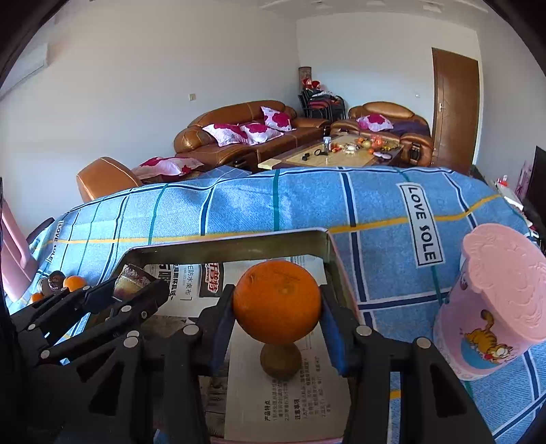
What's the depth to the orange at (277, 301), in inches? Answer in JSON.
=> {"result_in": 3.6}
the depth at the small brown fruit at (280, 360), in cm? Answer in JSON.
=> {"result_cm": 11.2}
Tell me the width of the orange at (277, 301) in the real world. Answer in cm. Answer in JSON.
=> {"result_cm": 4.3}
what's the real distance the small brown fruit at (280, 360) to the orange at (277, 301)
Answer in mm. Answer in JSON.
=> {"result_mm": 52}
